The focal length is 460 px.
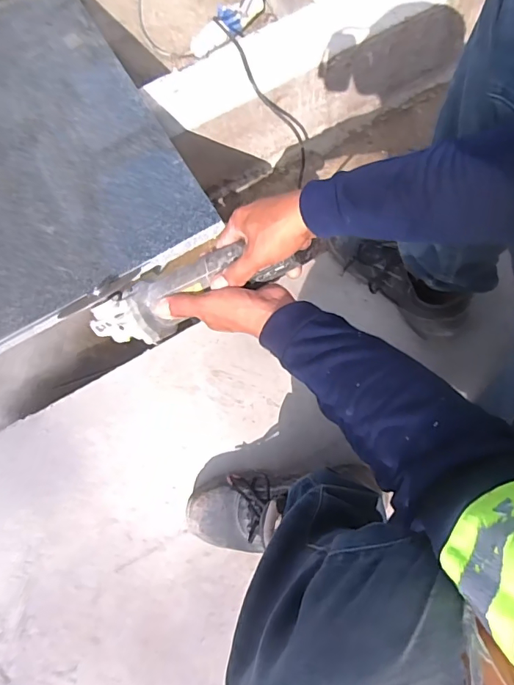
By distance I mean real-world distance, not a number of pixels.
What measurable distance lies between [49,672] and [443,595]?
0.700 metres

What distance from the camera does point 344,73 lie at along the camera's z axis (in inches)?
32.21

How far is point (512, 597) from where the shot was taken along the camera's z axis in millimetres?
237

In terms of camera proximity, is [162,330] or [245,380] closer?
[162,330]

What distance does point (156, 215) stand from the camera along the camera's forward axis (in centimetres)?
62.5

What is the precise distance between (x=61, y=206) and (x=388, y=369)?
54.3 cm

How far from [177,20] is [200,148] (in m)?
0.385

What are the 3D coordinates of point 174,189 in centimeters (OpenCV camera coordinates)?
(-10.8, -22.1, 63.6)

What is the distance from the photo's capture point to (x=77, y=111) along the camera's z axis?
0.786 meters

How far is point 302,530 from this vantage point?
0.454 m

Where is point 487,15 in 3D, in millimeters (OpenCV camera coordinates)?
(231, -328, 404)

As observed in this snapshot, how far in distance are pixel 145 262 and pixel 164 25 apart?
2.651 ft

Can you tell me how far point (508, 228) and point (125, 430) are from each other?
0.638 metres

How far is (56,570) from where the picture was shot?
30.03 inches

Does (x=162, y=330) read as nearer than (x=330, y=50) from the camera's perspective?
Yes

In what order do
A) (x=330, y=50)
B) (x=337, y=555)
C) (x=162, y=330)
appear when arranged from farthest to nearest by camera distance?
(x=330, y=50) > (x=162, y=330) > (x=337, y=555)

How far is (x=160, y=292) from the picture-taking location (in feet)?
1.791

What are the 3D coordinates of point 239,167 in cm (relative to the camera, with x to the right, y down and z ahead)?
(-2.9, -39.4, 98.1)

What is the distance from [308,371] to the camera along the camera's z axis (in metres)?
0.431

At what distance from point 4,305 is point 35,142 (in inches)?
12.64

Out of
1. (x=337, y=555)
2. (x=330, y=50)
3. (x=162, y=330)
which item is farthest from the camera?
(x=330, y=50)

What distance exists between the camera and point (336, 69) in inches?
31.44
